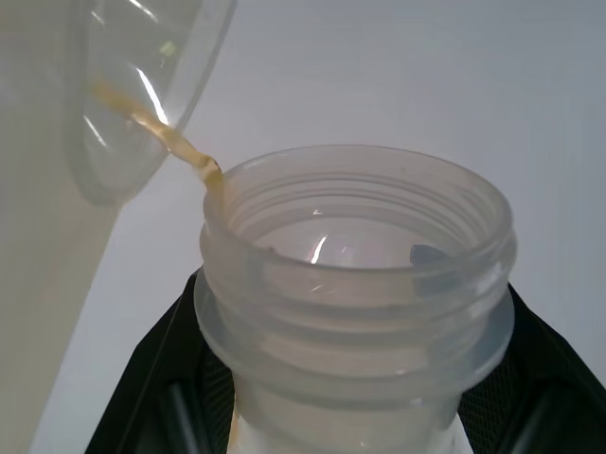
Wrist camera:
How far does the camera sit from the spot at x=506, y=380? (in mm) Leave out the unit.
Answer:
67
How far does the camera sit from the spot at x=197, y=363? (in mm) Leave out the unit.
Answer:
62
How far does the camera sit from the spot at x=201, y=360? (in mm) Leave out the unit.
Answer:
63
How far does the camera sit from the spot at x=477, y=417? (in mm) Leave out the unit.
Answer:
72
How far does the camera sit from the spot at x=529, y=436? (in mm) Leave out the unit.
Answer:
63
